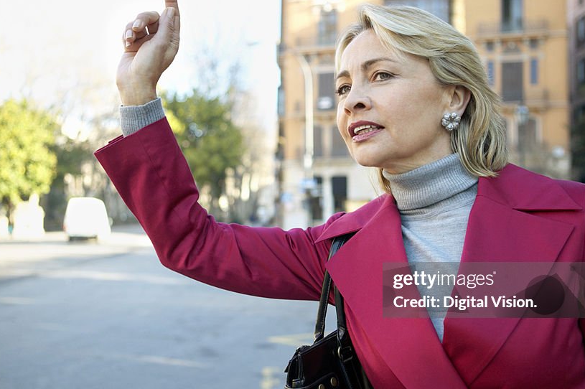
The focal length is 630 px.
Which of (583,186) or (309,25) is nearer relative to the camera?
(583,186)

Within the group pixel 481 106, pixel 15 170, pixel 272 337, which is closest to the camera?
pixel 481 106

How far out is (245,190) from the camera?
2910 inches

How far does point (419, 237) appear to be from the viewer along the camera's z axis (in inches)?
69.1

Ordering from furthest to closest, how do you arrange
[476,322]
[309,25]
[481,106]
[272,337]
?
1. [309,25]
2. [272,337]
3. [481,106]
4. [476,322]

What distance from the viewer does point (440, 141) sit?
5.84 feet

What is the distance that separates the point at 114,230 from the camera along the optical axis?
50.0 m

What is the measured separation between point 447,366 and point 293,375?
37 centimetres

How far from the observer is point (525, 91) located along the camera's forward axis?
3714 centimetres

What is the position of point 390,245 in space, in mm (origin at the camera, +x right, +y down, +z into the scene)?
(264, 136, 1697)

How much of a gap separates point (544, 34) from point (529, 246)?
3872 cm

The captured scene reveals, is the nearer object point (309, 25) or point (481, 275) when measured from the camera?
point (481, 275)

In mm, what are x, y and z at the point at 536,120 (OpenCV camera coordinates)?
(14395, -4382, 37143)

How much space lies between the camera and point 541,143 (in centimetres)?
2882

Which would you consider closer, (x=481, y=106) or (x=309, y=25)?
(x=481, y=106)

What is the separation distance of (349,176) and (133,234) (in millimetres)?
14563

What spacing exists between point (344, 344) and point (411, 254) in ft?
1.01

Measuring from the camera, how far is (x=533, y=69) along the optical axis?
37.2 metres

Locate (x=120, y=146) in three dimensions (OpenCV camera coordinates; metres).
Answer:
(-0.44, -0.12, 1.65)

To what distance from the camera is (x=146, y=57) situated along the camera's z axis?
1638mm

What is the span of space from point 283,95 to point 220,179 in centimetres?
728

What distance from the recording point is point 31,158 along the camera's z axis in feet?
109

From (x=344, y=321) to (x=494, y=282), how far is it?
41 cm
